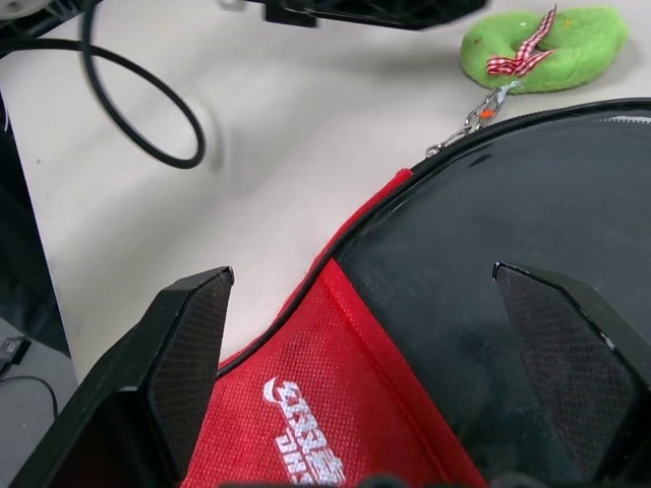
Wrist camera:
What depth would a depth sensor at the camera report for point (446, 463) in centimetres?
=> 13.1cm
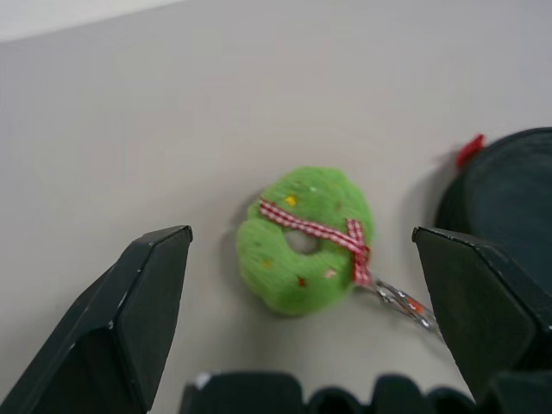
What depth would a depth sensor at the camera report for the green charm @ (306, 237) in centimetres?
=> 16.6cm
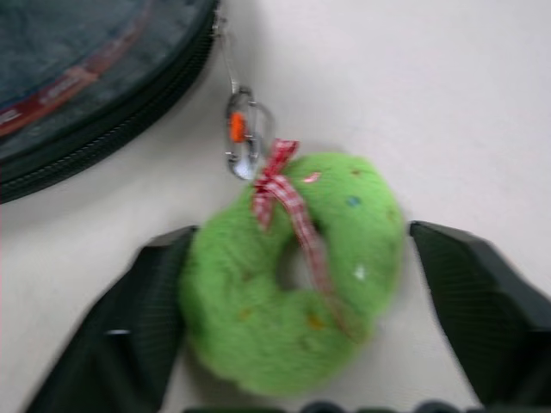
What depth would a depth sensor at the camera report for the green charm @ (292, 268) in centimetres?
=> 9.8cm
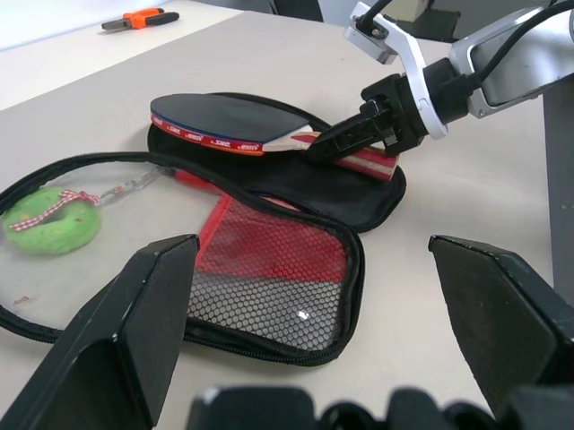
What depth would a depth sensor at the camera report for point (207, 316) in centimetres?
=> 22.3cm
